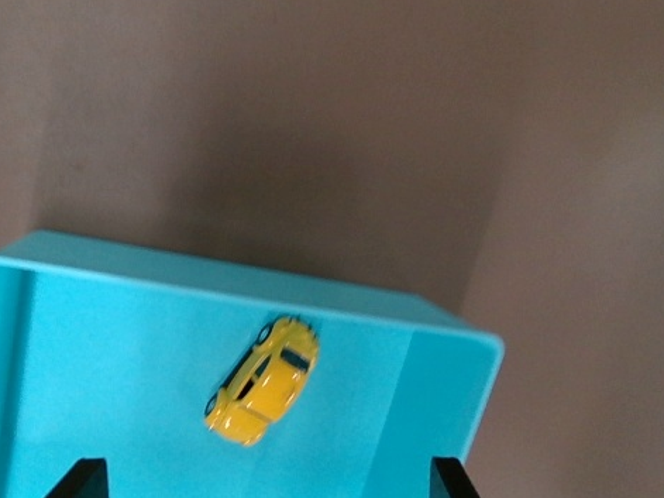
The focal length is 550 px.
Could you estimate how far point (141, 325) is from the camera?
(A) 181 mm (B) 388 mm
(B) 388 mm

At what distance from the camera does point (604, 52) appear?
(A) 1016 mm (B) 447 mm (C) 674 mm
(B) 447 mm

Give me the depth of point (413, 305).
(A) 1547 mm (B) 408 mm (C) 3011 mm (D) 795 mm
(B) 408 mm

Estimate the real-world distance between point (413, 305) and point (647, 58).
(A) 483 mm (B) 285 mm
(B) 285 mm

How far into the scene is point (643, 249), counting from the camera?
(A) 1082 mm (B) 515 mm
(B) 515 mm

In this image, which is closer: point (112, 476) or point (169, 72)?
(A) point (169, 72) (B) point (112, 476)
(A) point (169, 72)

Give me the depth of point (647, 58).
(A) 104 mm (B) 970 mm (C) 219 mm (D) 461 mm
(D) 461 mm

